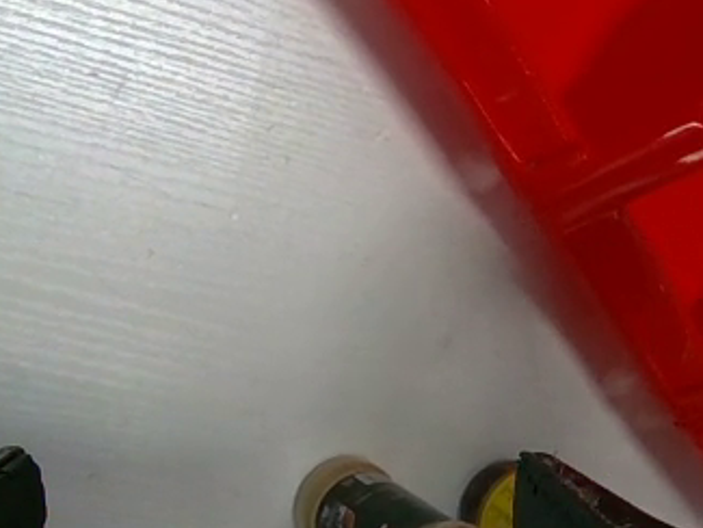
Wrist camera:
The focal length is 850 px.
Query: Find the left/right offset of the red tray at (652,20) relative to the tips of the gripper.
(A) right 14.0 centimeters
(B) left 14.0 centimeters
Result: (A)
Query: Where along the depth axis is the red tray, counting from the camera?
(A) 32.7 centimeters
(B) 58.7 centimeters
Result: (A)
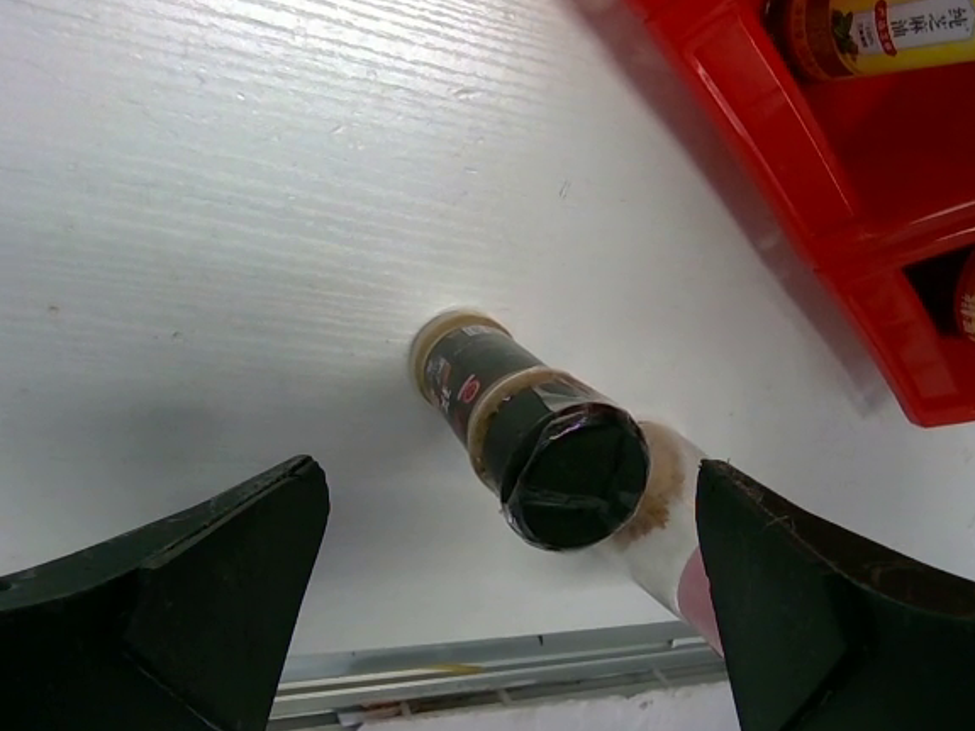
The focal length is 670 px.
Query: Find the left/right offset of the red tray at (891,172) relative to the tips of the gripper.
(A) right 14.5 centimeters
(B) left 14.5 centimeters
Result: (A)
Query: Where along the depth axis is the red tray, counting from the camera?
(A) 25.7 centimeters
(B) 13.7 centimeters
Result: (A)
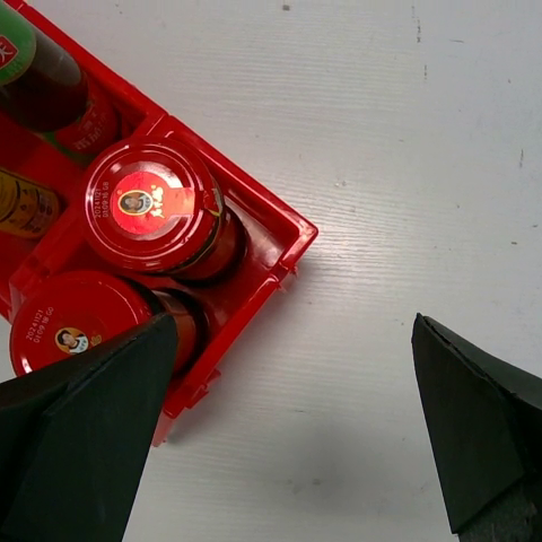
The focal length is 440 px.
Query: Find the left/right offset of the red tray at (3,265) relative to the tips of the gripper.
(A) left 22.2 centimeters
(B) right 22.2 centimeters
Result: (A)
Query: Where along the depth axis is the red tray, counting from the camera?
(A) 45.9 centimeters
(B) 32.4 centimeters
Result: (B)
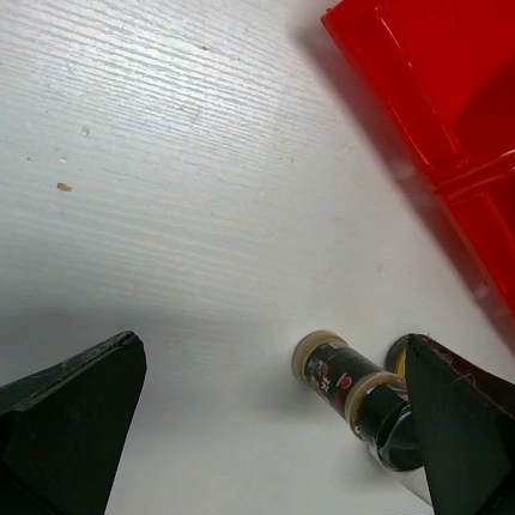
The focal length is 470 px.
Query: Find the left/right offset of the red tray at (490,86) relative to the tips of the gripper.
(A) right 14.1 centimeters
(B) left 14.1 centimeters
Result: (A)
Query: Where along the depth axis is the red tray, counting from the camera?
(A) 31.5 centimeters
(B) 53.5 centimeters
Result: (A)
